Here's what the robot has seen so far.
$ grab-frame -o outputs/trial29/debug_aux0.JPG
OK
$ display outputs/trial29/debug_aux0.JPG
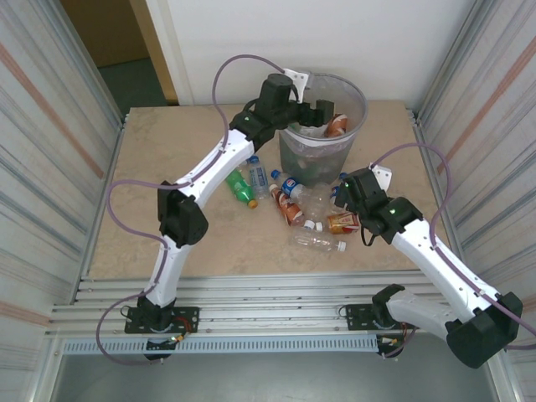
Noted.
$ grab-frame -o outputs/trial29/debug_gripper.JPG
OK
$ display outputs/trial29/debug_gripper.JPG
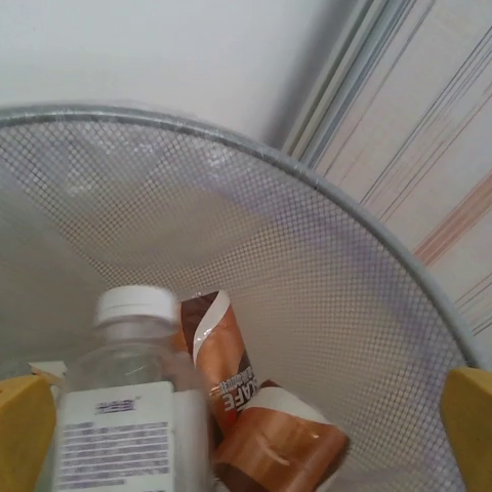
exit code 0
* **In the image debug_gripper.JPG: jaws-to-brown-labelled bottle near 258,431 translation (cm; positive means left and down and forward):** [-1, +10, +7]
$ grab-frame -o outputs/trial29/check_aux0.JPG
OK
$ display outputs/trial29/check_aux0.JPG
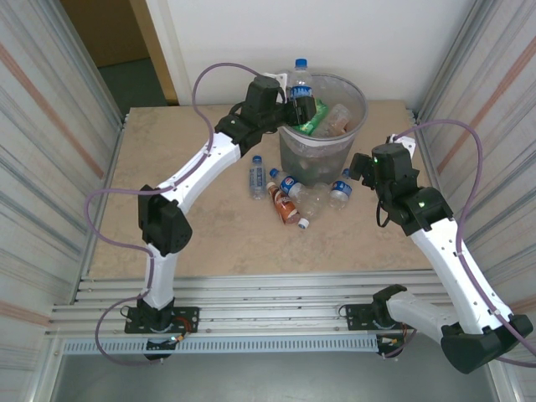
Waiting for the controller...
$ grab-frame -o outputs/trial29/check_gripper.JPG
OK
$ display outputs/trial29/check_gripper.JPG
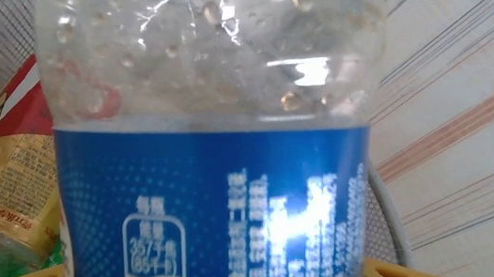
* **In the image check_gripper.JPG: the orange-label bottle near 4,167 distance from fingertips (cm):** 11
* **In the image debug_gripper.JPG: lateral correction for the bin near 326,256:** right
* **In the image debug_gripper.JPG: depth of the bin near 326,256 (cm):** 23
